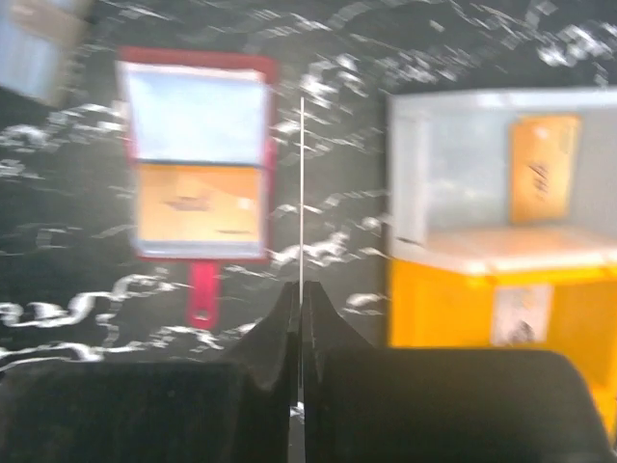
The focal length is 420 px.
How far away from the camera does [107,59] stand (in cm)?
29.4

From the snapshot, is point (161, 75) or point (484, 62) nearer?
point (161, 75)

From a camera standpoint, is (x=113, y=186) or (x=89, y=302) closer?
(x=113, y=186)

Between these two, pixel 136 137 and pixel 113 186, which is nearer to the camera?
pixel 136 137

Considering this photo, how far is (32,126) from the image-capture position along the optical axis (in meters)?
0.30

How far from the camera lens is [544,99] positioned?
0.26 metres

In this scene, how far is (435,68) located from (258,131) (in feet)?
0.48

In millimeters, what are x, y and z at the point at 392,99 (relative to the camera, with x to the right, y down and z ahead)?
(66, -102, 326)

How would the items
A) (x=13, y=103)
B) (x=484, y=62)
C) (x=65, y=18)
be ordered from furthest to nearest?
(x=484, y=62), (x=13, y=103), (x=65, y=18)

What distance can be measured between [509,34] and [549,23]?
34 millimetres

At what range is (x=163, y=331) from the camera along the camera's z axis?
0.35 m

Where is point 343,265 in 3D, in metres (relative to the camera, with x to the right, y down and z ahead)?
(0.030, 0.029, 0.359)

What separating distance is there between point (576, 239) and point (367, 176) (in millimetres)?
171

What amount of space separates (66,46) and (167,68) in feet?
0.23

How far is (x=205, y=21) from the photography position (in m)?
0.30

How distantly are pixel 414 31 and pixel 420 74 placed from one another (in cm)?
3.2

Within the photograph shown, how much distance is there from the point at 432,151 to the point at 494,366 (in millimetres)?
315

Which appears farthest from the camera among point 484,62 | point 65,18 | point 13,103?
point 484,62

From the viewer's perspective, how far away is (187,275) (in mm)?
344

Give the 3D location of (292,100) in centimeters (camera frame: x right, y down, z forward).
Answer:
(-1.2, -9.9, 31.7)

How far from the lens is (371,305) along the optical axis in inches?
14.64

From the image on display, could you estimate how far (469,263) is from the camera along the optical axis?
0.28 meters

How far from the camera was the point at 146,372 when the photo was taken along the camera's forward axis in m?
0.04
